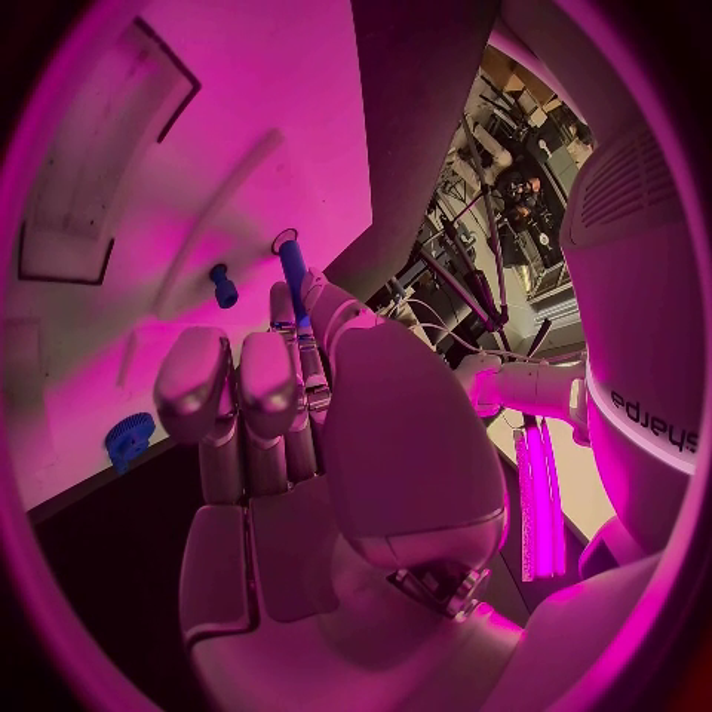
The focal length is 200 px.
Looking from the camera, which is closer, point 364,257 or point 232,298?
point 232,298

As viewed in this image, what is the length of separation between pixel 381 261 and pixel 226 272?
33.1cm

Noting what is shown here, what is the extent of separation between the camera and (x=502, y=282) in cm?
52.6

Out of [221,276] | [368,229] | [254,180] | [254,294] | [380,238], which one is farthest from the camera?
[380,238]

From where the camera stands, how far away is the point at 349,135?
0.094 meters

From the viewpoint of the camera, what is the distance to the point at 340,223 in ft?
0.561

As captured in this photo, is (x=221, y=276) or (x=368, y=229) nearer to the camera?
(x=221, y=276)

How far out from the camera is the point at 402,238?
1.158 feet

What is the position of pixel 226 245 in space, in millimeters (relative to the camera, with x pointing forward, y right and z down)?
(94, -71, -50)

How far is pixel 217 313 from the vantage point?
0.436ft

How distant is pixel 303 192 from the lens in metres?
0.110

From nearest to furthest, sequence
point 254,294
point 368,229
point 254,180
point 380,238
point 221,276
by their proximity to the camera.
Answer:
point 254,180, point 221,276, point 254,294, point 368,229, point 380,238

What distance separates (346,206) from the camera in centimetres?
15.6

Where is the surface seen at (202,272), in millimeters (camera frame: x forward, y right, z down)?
(94, -86, -39)

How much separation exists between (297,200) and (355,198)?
6.5 cm

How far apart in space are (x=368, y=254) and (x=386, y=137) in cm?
18.4

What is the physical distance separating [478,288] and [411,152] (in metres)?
0.575

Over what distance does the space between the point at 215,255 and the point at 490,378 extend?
20.15 inches

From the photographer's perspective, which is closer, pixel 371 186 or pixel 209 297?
pixel 209 297

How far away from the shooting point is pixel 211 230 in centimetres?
8.0

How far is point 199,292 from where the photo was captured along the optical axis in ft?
0.339

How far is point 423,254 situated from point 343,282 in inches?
14.22

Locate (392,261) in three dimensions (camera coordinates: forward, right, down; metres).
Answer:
(0.449, 0.100, -0.178)
